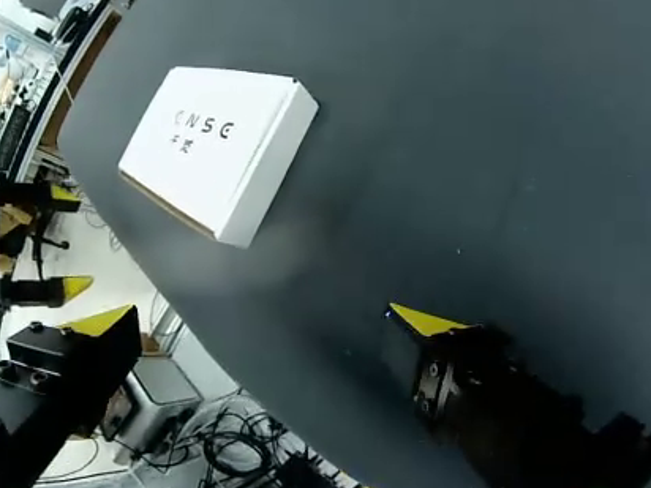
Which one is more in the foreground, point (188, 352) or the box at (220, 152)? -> The box at (220, 152)
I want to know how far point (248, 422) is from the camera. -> 937 millimeters
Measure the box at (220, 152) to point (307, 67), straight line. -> 123 millimeters
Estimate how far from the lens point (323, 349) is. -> 230 millimeters
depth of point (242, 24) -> 342 millimeters
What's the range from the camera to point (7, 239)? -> 1486 millimeters
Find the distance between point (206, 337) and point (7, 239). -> 2354 millimeters
